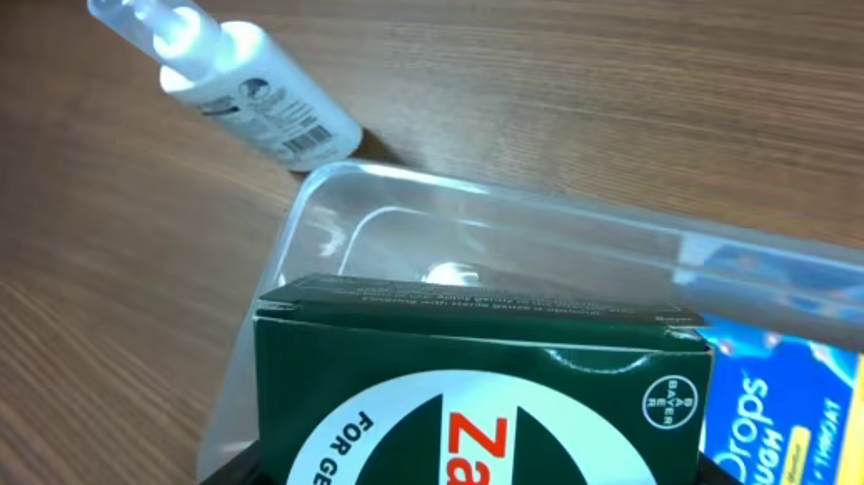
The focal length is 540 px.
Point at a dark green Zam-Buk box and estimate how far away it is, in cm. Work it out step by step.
Location: (481, 414)
Endpoints: (261, 418), (701, 418)
Apparent size = 701 - 261 = 440 px
Real size ~ 5.8 cm
Distance = focal length * real size / apparent size = 540 * 5.8 / 440 = 7.1 cm
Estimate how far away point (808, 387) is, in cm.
18.9
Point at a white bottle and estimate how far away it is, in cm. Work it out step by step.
Location: (232, 75)
Endpoints: (196, 109), (250, 23)
Apparent size = sqrt((250 - 196)**2 + (109 - 23)**2) = 102 px
Real size ~ 5.0 cm
Distance = focal length * real size / apparent size = 540 * 5.0 / 102 = 26.5 cm
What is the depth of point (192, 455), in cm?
31.0
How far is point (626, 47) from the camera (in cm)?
28.9
